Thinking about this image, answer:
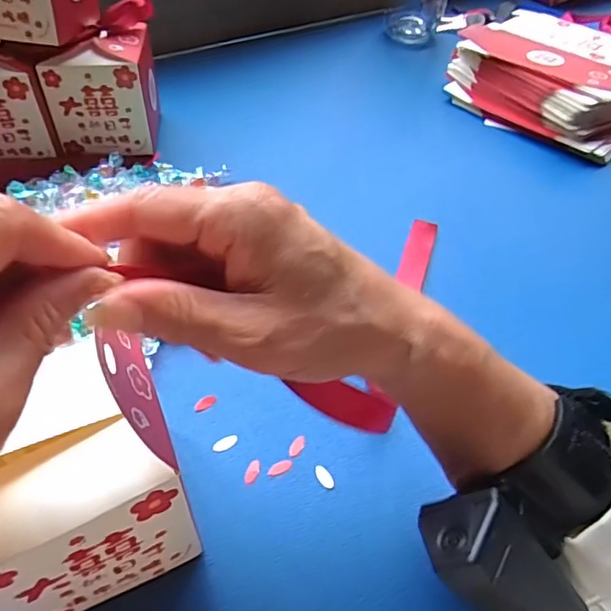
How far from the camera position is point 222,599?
25.1 centimetres

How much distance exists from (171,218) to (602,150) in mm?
482

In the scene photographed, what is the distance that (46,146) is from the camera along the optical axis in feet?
1.444

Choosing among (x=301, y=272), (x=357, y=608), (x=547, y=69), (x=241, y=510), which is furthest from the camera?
(x=547, y=69)

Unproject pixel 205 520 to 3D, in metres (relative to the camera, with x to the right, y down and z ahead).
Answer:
(-0.052, 0.110, 0.273)

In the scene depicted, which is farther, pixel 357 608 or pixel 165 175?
pixel 165 175

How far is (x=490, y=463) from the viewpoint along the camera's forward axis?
215 millimetres

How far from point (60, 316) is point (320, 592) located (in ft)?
0.602

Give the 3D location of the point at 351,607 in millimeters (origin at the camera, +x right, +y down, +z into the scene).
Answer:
(21, 138, 251)

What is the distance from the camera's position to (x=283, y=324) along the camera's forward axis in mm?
174

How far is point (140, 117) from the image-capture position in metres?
0.444

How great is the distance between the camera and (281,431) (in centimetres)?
31.1

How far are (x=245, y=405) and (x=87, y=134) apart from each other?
0.292 meters

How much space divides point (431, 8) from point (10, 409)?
70.5cm

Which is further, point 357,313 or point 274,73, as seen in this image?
point 274,73

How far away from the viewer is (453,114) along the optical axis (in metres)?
0.579

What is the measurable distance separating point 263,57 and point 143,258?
55.4 cm

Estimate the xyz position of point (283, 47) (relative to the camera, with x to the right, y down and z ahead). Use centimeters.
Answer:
(-2.9, -33.6, 66.8)

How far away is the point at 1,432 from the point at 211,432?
173 mm

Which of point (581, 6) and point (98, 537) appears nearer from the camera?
point (98, 537)

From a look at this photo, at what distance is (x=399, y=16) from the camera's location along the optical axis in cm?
67.6

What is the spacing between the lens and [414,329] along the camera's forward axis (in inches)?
7.48

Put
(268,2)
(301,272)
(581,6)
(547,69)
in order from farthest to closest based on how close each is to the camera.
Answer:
(581,6)
(268,2)
(547,69)
(301,272)
